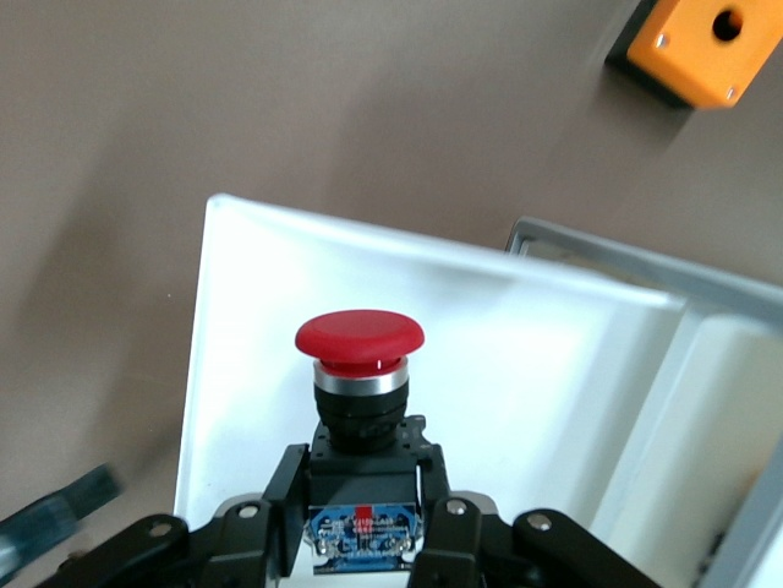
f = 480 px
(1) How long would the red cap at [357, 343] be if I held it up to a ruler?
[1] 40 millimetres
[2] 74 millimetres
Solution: 1
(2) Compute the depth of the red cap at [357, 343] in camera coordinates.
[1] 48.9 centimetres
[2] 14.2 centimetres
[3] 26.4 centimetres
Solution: 2
